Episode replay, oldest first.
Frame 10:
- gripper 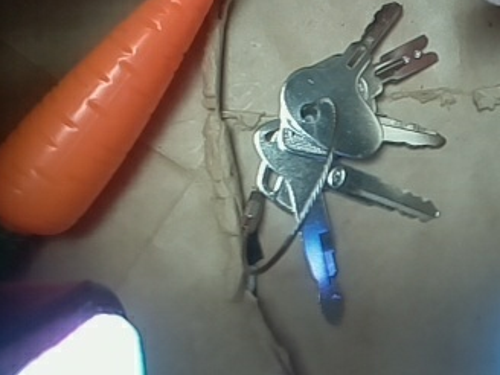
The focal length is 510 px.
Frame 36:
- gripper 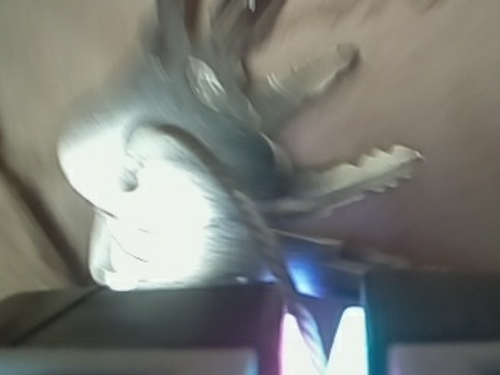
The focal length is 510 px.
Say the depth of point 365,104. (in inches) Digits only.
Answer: 3.5
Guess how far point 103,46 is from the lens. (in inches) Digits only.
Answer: 3.5
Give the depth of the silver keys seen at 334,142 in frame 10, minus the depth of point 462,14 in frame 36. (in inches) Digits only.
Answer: 2.5
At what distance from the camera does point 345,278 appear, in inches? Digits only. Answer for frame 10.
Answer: 6.1
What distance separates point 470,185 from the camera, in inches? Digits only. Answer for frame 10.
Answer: 5.9
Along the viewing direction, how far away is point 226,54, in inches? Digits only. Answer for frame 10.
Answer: 6.1
